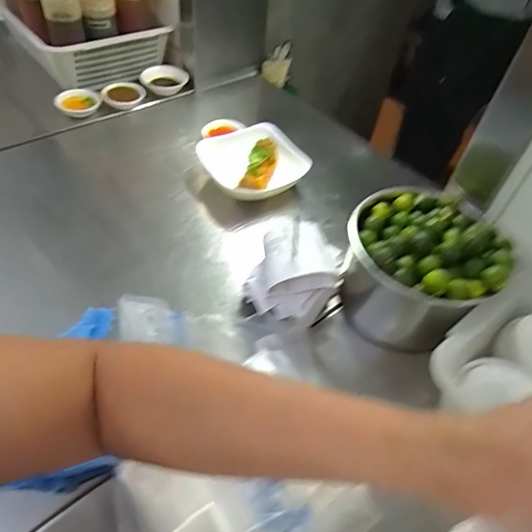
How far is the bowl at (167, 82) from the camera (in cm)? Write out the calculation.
Endpoints: (139, 79), (189, 79)
Actual size: about 10.4 cm
Size in pixels = 189 - 139 = 50 px
Focal length: about 420 px
Depth = focal length * actual size / size in pixels = 420 * 10.4 / 50 = 87.4 cm
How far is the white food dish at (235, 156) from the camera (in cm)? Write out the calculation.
Endpoints: (209, 176), (301, 150)
Actual size: about 15.8 cm
Size in pixels = sqrt((301 - 209)^2 + (176 - 150)^2) = 96 px
Depth = focal length * actual size / size in pixels = 420 * 15.8 / 96 = 69.1 cm
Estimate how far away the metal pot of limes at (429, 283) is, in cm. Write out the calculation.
Endpoints: (343, 264), (517, 264)
Actual size: about 21.0 cm
Size in pixels = 517 - 343 = 174 px
Depth = focal length * actual size / size in pixels = 420 * 21.0 / 174 = 50.7 cm
